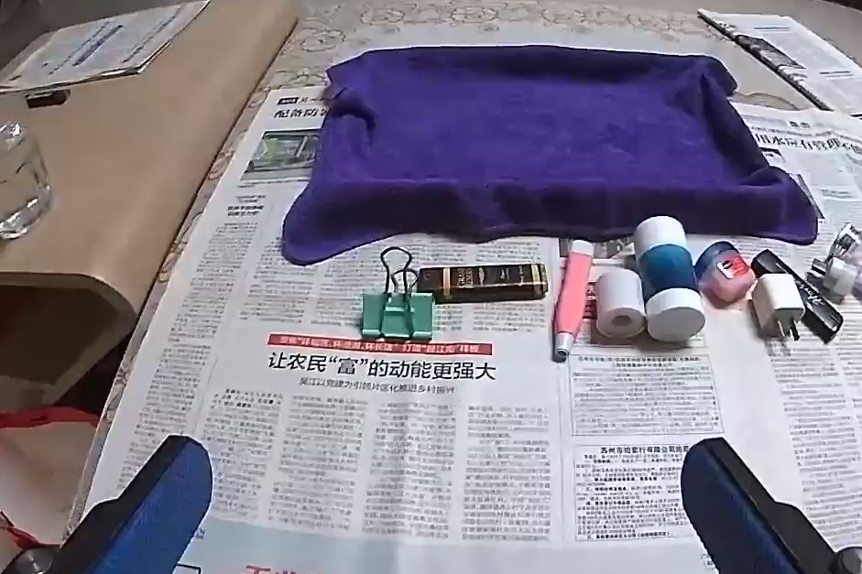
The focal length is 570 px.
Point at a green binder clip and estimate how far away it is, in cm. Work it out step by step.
Location: (397, 312)
Opposite edges: (366, 292), (430, 294)
Span in the image = sqrt((430 - 366)^2 + (294 - 292)^2) = 64 px
True span: about 3.9 cm
Distance = focal length * true span / span in the image = 570 * 3.9 / 64 = 34.7 cm
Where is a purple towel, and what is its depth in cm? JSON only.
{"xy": [478, 143], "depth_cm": 44.9}
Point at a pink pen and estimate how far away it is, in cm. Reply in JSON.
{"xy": [570, 308], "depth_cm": 32.8}
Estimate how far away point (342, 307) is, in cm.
34.8
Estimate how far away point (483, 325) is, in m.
0.34
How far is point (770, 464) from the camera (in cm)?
26.4
